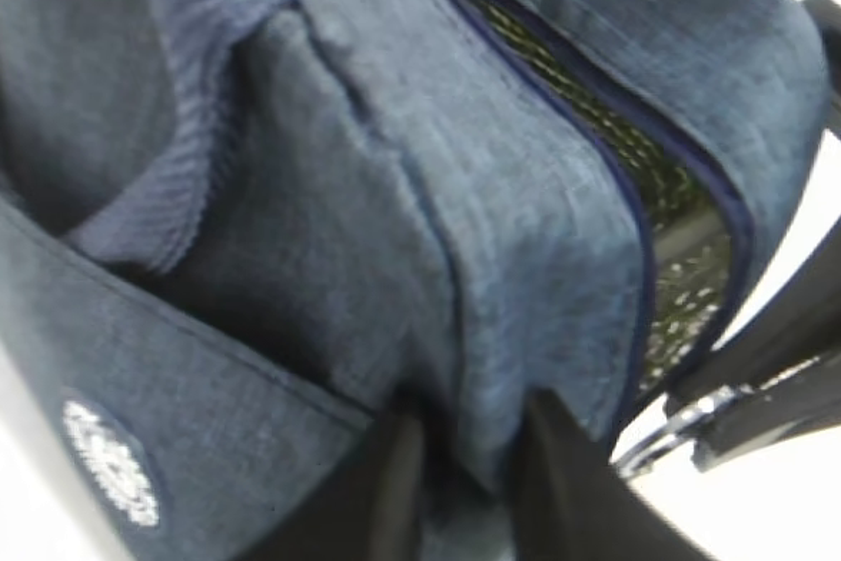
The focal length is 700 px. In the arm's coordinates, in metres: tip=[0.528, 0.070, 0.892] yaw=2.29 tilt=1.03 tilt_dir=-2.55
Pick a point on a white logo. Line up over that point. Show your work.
White logo: at (107, 460)
Spot straight below the gripper: (473, 442)
Gap right in the picture ≈ -0.071 m
Gap up in the picture ≈ 0.012 m, ignoring height (the point only appears below the landing spot because of the viewpoint)
Picture right, in the arm's axes = (cos(yaw), sin(yaw)) = (cos(2.29), sin(2.29)) = (-0.659, 0.752)
Picture up, in the arm's axes = (-sin(yaw), cos(yaw)) = (-0.752, -0.659)
Move = gap right * picture right + gap up * picture up = -0.071 * (-0.659, 0.752) + 0.012 * (-0.752, -0.659) = (0.038, -0.061) m
Target = tip + move = (0.528, 0.070) + (0.038, -0.061) = (0.566, 0.009) m
Length of the move = sqrt(0.038^2 + (-0.061)^2) = 0.072 m
Lined up already (within 0.02 m)? 0.072 >= 0.02, so no
